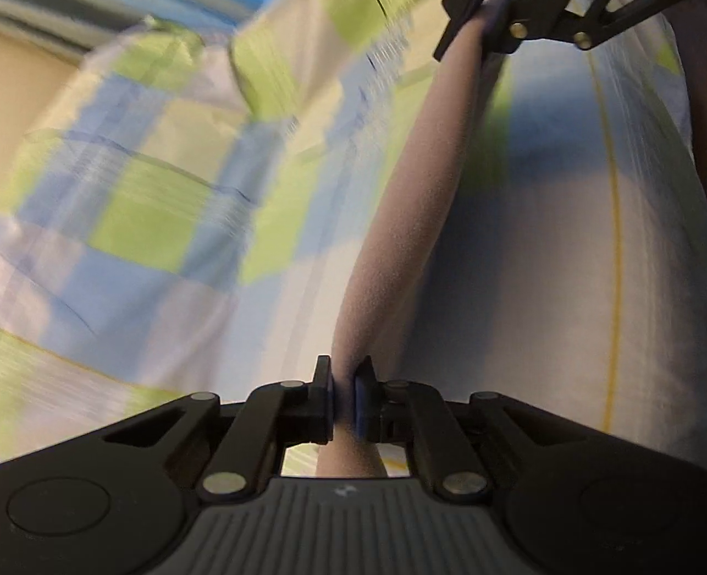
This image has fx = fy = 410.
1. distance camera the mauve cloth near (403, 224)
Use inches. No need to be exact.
5
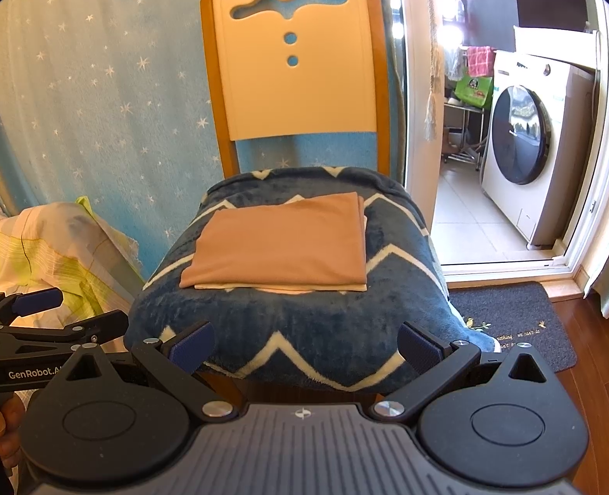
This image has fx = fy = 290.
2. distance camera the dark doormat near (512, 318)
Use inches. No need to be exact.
30
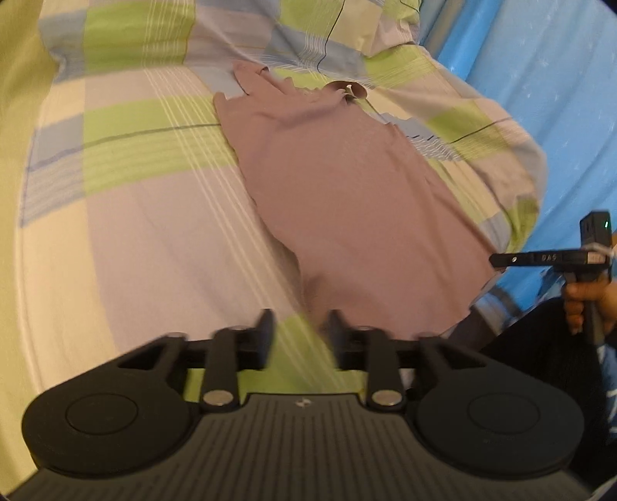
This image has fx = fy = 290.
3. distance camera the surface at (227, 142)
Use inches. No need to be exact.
10
